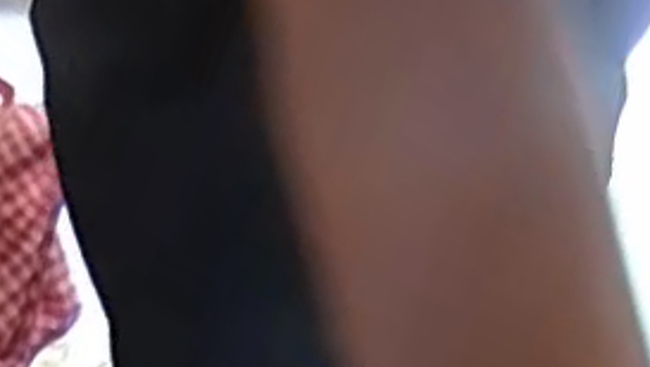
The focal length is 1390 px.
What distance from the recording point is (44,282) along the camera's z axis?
49.82 inches

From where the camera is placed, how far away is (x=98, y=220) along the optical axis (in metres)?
0.594

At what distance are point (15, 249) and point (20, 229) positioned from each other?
0.017m

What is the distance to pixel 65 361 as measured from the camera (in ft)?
5.419

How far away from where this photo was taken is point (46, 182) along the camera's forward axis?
1.254m

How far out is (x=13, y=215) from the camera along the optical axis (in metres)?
1.247

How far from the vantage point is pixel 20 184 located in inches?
49.16

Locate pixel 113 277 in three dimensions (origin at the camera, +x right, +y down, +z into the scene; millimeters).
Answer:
(-88, 39, 594)

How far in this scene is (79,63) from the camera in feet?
1.935

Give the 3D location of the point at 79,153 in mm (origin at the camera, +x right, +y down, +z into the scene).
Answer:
(-105, -13, 609)

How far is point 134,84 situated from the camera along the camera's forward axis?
54.1 cm

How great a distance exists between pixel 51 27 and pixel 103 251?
0.100 meters

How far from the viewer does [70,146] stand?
0.617 metres

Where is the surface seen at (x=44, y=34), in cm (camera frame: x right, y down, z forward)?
(-12.1, -6.5, 61.4)
